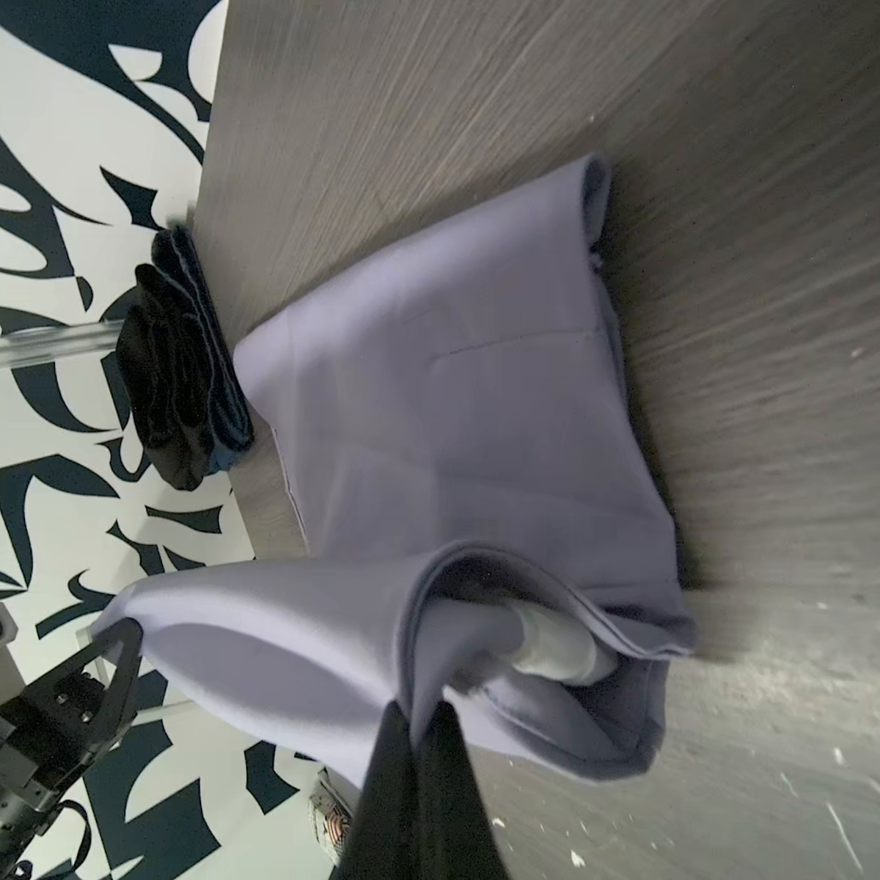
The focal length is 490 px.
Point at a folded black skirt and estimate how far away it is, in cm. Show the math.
Location: (160, 383)
Endpoints: (121, 377), (225, 342)
Apparent size = √((225 − 121)² + (377 − 342)²) = 110 px
Real size ≈ 12.9 cm
Distance from the camera = focal length × real size / apparent size = 490 × 12.9 / 110 = 57.5 cm
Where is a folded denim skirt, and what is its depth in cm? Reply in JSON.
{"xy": [215, 364], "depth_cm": 55.5}
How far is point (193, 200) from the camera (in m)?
0.548
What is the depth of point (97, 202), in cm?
50.6
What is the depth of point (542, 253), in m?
0.161
